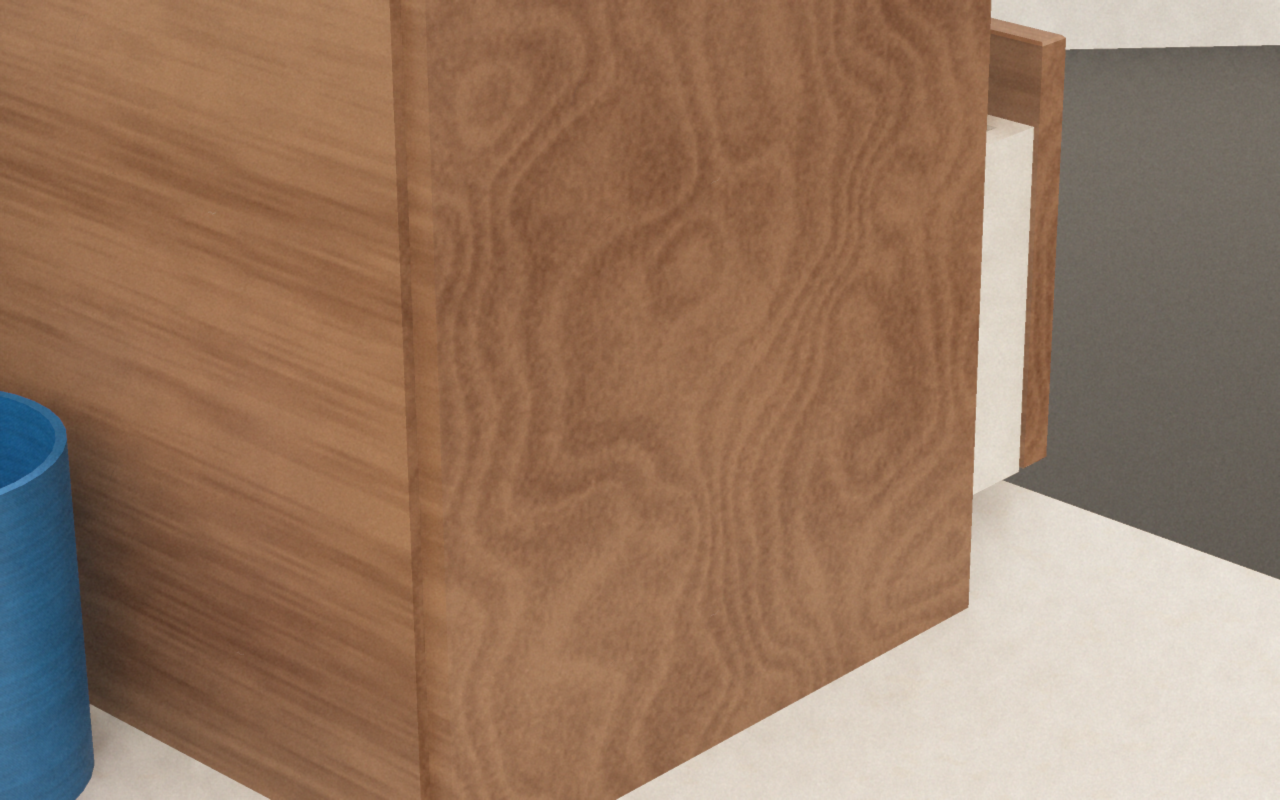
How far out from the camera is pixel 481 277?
0.791m

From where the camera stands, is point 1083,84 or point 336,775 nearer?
point 336,775

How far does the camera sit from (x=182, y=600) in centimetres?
89.0

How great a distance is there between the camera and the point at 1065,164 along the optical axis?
13.240 ft

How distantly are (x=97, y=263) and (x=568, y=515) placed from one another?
0.147 meters

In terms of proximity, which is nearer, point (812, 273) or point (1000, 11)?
point (812, 273)

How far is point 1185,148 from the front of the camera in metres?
4.088

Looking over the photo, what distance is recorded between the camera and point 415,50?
759 millimetres

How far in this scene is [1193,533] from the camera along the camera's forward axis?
3066mm

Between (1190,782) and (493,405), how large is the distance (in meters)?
0.233

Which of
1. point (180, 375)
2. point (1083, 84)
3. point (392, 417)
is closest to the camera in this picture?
point (392, 417)

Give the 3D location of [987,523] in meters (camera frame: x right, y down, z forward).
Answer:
(0.113, 0.040, 1.047)

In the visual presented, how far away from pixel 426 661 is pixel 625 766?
0.086 meters

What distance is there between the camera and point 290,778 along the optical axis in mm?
879

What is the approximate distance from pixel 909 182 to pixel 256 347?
0.649 feet

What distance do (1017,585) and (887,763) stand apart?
12.0 centimetres

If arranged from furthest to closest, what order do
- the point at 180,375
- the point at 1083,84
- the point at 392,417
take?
1. the point at 1083,84
2. the point at 180,375
3. the point at 392,417

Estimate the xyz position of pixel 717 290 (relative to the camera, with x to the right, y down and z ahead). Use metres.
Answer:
(0.021, -0.029, 0.860)

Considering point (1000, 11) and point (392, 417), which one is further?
point (1000, 11)

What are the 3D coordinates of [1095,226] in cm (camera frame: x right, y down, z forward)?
(54.1, -20.6, 383.2)

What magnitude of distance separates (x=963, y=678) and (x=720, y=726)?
3.22 inches

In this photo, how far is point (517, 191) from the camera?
0.792m

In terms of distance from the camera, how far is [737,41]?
83.8cm
